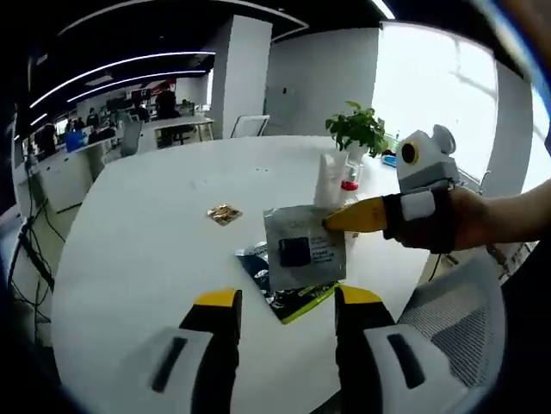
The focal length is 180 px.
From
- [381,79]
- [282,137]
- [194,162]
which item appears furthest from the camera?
[381,79]

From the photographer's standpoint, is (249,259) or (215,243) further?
(215,243)

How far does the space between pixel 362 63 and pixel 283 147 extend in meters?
2.207

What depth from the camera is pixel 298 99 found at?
2800mm

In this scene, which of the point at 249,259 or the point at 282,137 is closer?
the point at 249,259

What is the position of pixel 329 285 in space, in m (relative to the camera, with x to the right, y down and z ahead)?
(0.083, 0.132, 0.274)

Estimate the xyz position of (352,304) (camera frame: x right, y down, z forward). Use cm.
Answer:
(4.0, 5.3, 8.2)

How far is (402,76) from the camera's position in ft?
4.875

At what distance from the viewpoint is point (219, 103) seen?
2.426 meters

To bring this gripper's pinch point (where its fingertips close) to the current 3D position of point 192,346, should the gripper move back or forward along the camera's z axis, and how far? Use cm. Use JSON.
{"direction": "back", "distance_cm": 7.8}

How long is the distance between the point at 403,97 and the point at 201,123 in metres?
2.685

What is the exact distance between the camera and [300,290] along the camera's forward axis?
0.862 ft

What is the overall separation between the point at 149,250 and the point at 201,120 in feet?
8.046

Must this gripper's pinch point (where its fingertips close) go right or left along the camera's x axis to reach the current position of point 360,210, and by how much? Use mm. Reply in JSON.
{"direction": "right", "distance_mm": 64}

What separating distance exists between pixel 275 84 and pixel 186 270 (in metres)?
3.718

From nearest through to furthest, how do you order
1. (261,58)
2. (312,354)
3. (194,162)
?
(312,354) → (194,162) → (261,58)

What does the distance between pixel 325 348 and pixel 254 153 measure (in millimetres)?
807

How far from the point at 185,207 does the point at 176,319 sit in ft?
0.962

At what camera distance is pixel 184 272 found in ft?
0.862

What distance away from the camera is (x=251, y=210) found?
442 millimetres

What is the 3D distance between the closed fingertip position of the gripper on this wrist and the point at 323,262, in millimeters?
39

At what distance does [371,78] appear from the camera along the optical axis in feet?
5.954

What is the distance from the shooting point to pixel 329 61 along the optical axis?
2.130 metres

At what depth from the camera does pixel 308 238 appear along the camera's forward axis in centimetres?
13.8

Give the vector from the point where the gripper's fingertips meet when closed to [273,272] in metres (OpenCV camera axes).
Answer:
(-0.002, -0.001, 0.007)

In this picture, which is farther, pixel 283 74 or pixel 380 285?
pixel 283 74

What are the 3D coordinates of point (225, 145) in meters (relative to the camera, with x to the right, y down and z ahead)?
(-0.293, -0.334, 0.934)
